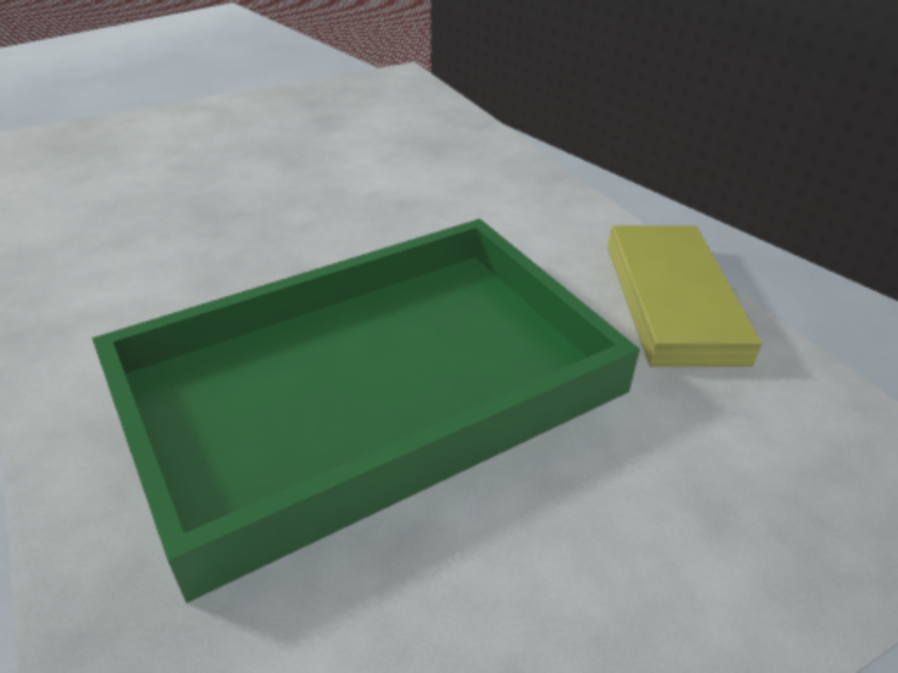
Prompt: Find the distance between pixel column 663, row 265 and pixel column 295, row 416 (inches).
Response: roughly 7.4 inches

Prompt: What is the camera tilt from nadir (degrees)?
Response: roughly 50°

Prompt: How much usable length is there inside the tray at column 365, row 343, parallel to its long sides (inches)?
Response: roughly 6.7 inches

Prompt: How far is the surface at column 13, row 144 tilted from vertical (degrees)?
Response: roughly 90°

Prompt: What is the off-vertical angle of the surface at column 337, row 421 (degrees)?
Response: roughly 90°

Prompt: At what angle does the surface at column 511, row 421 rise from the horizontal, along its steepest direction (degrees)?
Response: roughly 90°

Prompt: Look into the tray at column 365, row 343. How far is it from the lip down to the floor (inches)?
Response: roughly 0.7 inches

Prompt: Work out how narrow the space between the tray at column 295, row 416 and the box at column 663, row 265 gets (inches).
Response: roughly 0.7 inches

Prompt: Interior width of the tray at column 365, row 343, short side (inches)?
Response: roughly 4.0 inches

